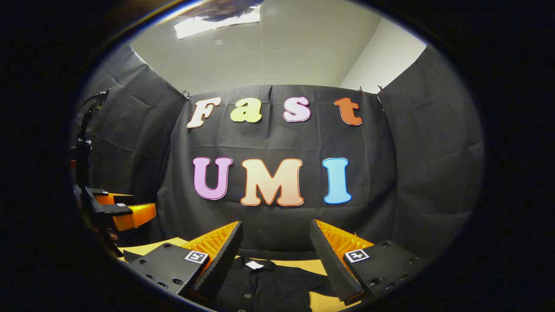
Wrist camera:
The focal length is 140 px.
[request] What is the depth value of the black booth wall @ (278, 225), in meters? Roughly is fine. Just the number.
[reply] 0.73
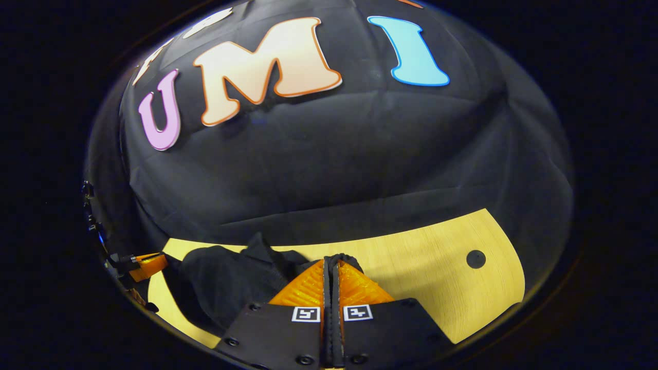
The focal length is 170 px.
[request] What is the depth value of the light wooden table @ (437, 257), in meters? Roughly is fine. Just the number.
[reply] 0.25
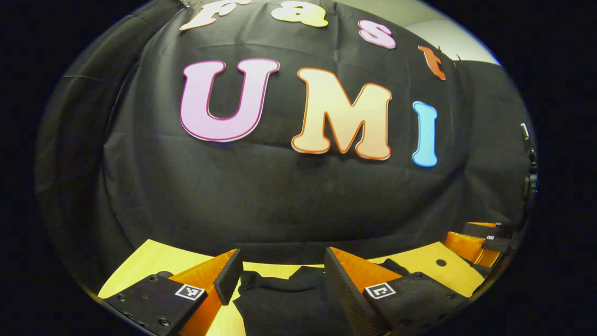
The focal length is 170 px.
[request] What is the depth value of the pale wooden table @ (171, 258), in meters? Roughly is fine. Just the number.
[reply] 0.27
